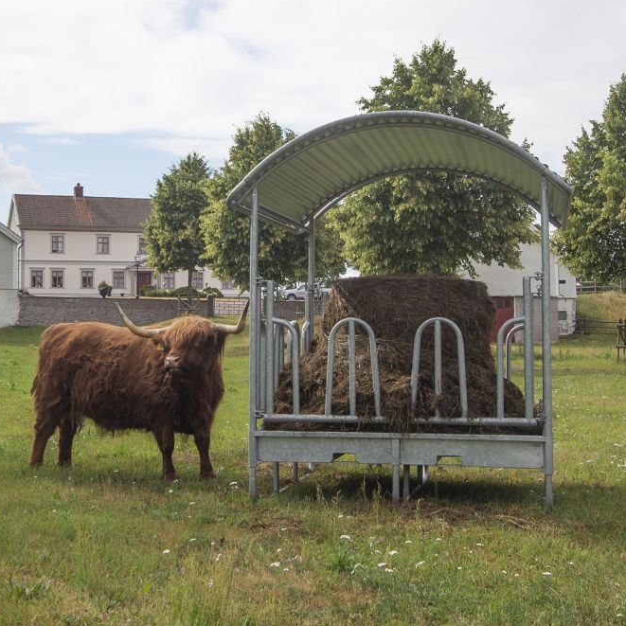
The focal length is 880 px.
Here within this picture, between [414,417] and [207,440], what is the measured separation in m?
2.61

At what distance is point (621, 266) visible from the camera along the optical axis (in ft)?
104

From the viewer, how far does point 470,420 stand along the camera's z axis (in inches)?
302

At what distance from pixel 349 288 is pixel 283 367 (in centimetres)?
157

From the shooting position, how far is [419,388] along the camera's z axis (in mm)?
7903

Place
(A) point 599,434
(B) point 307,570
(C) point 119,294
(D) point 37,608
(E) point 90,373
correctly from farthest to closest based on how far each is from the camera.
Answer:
(C) point 119,294, (A) point 599,434, (E) point 90,373, (B) point 307,570, (D) point 37,608

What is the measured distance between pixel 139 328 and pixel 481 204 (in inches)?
856

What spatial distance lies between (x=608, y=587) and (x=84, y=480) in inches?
218

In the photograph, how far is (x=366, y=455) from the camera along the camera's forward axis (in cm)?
778

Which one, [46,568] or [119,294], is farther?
[119,294]

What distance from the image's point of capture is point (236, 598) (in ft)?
16.1

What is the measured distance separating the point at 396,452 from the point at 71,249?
239 ft

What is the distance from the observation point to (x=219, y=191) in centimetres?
4301

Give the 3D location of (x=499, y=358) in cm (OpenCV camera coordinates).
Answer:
(158, 39, 751)

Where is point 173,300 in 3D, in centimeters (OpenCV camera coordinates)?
(-815, -72, 5164)

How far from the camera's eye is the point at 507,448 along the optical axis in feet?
25.0

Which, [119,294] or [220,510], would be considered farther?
[119,294]

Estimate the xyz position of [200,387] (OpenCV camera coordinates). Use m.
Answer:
(-1.19, 0.79, 9.33)

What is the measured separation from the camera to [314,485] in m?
8.99

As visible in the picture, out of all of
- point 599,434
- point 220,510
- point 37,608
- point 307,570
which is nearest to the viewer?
point 37,608

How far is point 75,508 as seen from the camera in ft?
24.4

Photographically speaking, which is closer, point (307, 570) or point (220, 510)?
point (307, 570)

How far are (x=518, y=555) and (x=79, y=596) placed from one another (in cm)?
294
